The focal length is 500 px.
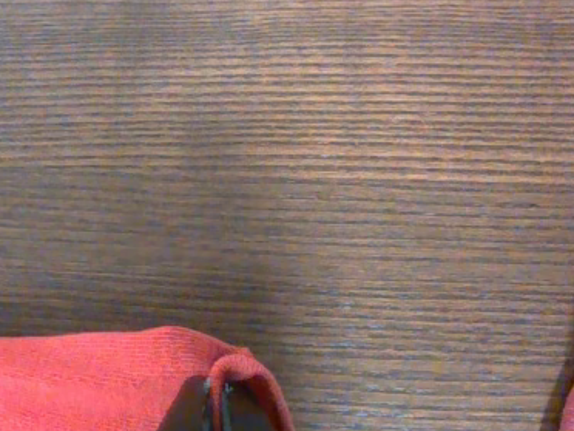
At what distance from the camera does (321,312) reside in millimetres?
127

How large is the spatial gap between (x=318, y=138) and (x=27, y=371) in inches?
3.77

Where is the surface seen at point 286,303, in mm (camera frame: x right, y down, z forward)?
(-1, 22, 127)

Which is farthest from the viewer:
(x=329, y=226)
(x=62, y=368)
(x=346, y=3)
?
(x=346, y=3)

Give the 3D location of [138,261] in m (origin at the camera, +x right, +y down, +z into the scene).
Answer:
(-0.038, 0.012, 0.124)

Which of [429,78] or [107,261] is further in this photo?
[429,78]

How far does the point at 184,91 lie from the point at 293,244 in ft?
0.174

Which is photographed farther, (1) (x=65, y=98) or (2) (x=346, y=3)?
(2) (x=346, y=3)

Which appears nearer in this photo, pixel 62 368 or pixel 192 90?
pixel 62 368

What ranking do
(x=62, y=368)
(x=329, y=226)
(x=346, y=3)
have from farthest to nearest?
(x=346, y=3) > (x=329, y=226) > (x=62, y=368)

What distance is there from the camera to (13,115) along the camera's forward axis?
131mm

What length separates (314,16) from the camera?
0.497ft

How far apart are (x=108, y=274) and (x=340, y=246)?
6.0cm

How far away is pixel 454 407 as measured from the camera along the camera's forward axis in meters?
0.125

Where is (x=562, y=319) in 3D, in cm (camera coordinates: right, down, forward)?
(6.8, 2.6, 13.5)

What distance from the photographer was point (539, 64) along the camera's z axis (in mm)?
156

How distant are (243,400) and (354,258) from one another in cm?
6.0

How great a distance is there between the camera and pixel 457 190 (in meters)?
0.141

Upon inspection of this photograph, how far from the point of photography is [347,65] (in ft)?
0.486

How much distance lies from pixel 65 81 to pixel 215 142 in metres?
0.047

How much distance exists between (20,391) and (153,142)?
7.1 cm

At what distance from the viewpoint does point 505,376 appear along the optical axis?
5.08 inches

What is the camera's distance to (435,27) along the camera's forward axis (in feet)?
0.511
